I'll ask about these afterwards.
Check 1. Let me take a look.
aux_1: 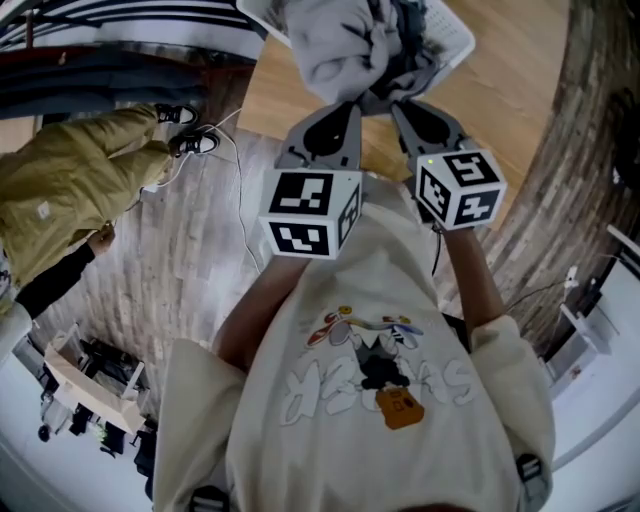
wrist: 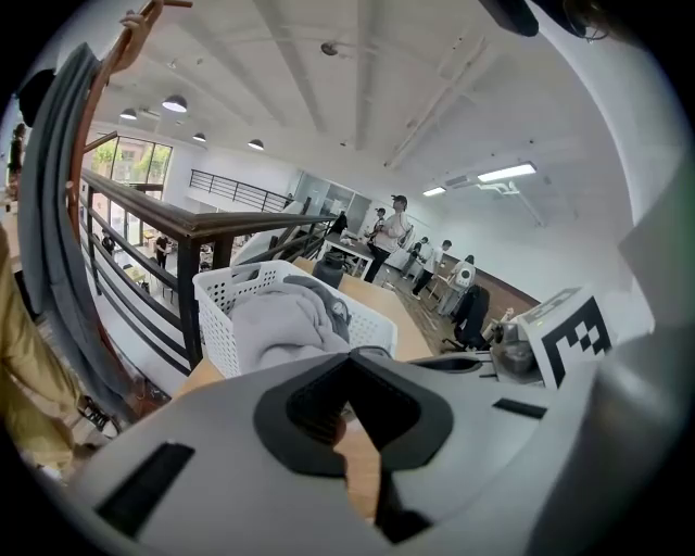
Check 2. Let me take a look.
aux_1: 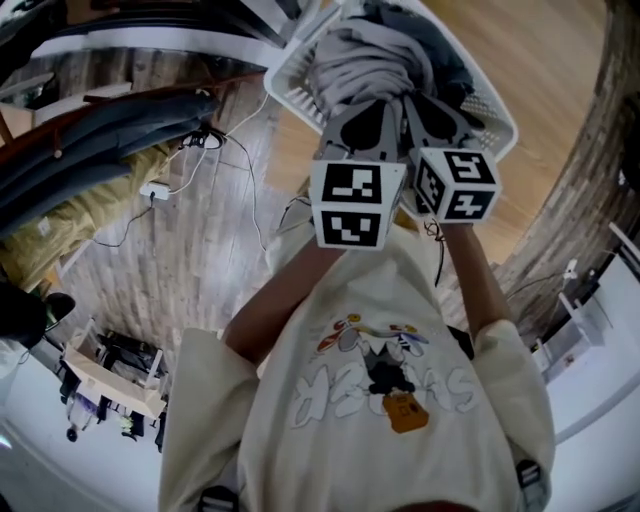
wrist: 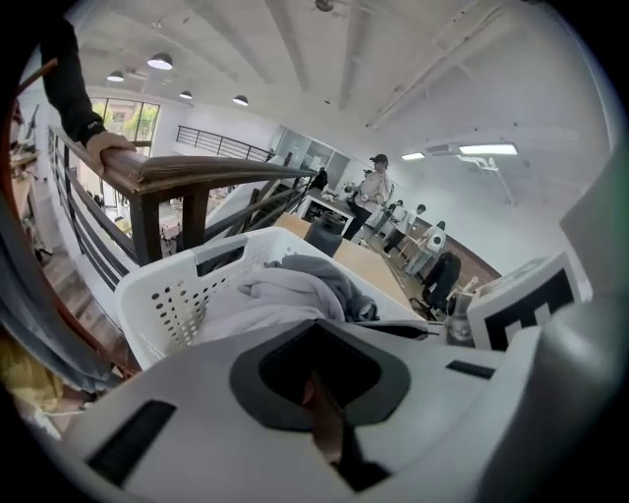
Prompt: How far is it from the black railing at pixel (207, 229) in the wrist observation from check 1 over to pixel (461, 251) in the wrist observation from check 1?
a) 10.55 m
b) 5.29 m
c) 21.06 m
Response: b

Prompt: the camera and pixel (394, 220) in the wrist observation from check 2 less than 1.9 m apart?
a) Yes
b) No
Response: b

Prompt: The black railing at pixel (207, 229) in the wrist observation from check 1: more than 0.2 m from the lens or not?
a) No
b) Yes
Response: b

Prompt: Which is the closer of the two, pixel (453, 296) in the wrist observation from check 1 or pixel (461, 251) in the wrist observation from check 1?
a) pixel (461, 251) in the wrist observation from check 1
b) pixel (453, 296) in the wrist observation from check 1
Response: b

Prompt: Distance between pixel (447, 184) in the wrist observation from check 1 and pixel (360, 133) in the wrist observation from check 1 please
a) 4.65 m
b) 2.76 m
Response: b

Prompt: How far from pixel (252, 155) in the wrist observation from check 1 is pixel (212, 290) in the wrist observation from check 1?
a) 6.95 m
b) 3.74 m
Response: a

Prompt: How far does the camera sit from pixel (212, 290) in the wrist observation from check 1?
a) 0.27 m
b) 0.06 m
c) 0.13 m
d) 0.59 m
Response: a

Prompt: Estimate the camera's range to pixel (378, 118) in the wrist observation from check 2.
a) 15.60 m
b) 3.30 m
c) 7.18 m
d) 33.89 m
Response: b

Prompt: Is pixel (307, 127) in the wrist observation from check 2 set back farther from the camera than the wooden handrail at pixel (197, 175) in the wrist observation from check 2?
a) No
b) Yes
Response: b

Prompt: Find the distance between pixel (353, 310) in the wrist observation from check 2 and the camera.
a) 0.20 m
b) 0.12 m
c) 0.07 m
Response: a

